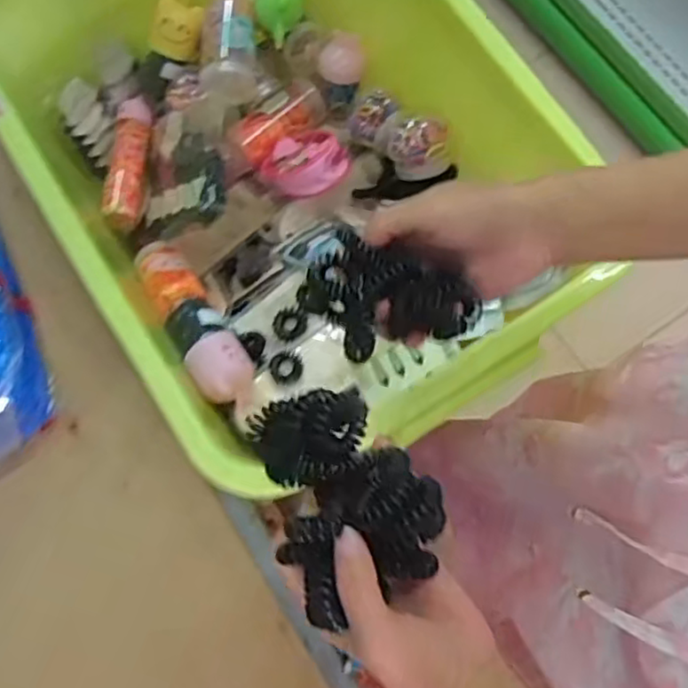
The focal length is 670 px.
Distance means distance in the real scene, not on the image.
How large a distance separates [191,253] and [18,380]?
33.3 centimetres

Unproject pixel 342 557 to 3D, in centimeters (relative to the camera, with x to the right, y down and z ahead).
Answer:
(-0.1, 9.6, 30.5)

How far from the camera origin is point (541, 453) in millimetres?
557

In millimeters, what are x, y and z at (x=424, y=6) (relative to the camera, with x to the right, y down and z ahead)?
(73, -307, 610)

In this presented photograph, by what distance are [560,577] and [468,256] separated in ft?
1.079

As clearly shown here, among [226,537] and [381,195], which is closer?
[226,537]

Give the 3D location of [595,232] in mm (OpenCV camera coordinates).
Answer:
(134, -60, 367)

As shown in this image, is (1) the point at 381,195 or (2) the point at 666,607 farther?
(1) the point at 381,195

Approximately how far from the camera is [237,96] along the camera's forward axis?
2.275ft

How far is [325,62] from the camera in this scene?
72.9 cm

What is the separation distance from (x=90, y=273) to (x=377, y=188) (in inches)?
14.00

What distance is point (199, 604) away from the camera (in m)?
0.479

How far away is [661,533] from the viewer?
380 mm

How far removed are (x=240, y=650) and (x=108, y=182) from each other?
19.68 inches

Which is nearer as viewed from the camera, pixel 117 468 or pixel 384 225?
pixel 384 225

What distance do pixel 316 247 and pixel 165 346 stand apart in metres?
0.178

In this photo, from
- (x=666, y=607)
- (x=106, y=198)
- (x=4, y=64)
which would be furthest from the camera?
(x=106, y=198)

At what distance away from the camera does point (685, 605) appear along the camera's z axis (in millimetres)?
338

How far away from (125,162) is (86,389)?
12.73 inches

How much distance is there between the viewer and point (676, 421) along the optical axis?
41.7 centimetres

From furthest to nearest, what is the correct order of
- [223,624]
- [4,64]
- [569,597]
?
[4,64] → [569,597] → [223,624]

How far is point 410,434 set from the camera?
50.3 cm

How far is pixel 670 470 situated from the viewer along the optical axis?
386mm
